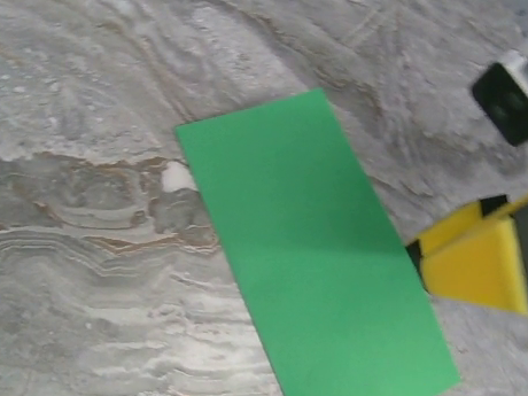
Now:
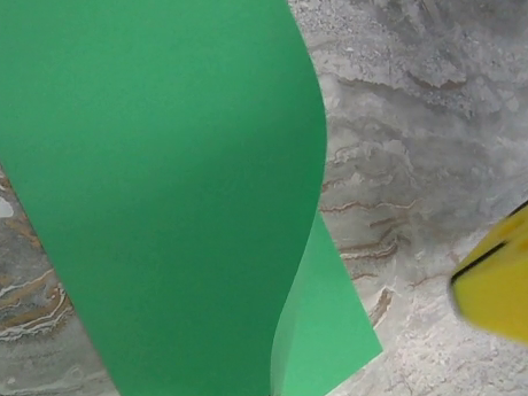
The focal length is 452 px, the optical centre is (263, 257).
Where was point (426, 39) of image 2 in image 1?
[412, 167]
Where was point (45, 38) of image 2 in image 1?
[226, 113]
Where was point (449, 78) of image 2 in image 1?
[424, 191]
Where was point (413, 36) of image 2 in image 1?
[405, 163]
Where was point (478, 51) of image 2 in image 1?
[441, 181]
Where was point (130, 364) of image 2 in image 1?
[244, 287]
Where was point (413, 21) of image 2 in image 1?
[405, 155]
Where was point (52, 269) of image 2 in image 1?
[213, 223]
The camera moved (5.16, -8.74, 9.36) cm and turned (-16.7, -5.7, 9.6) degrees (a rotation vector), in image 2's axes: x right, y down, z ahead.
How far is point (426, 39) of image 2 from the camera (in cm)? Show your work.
Match in image 1: (412, 167)
Lens distortion: small
With the camera's turn undone = (412, 167) rotated by (16.7, 5.7, -9.6) degrees = (453, -23)
Parallax in y = -23 − 39 = -62 px
Pixels from centre = -23 − 257 = -280 px
Depth = (focal length × move down − pixels from centre × move ahead) / parallax = (452 × (-8.74) − (-280) × 9.36) / (-62) = (-3950.48 − (-2620.8)) / (-62) = -1329.68 / (-62) = 21.4 cm
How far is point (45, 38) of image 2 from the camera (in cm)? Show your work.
Match in image 1: (226, 113)
Lens distortion: small
With the camera's turn undone = (226, 113) rotated by (16.7, 5.7, -9.6) degrees = (230, -44)
Parallax in x = 230 − 45 = 185 px
Pixels from centre = 230 − 263 = -33 px
Depth = (focal length × move right − pixels from centre × move ahead) / parallax = (452 × 5.16 − (-33) × 9.36) / 185 = (2332.32 − (-308.88)) / 185 = 2641.2 / 185 = 14.3 cm
